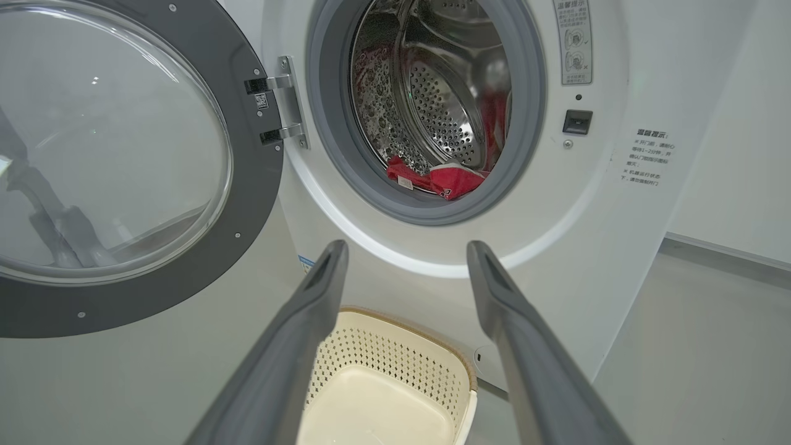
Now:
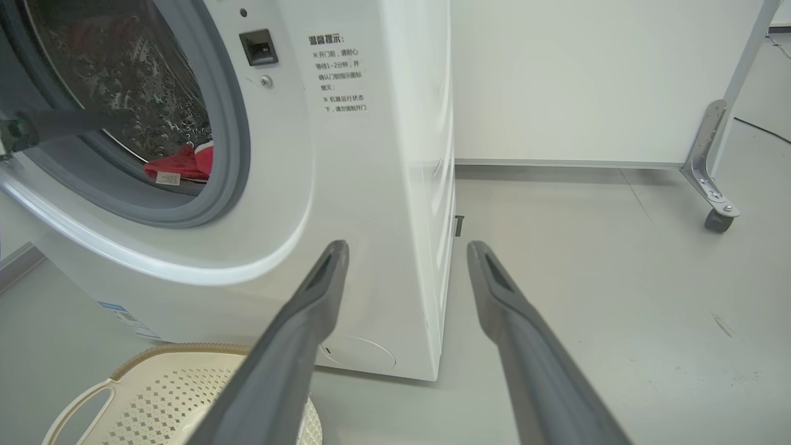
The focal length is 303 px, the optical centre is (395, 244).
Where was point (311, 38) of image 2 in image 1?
[640, 130]
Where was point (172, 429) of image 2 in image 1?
[330, 373]
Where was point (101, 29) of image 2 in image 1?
[366, 52]
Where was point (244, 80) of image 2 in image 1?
[546, 138]
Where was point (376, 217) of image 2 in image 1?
[609, 264]
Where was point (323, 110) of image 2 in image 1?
[618, 177]
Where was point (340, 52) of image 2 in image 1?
[659, 144]
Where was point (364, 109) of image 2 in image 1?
[655, 184]
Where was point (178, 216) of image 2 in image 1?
[418, 215]
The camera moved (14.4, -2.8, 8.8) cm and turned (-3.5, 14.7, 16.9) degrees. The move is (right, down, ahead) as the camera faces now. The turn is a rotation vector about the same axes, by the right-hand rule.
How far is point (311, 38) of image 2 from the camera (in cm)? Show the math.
Match in image 1: (640, 130)
Lens distortion: too large to triangulate
Depth by eye: about 17.6 cm
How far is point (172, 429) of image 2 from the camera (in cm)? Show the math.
Match in image 1: (330, 373)
Lens distortion: too large to triangulate
Depth by eye: about 42.9 cm
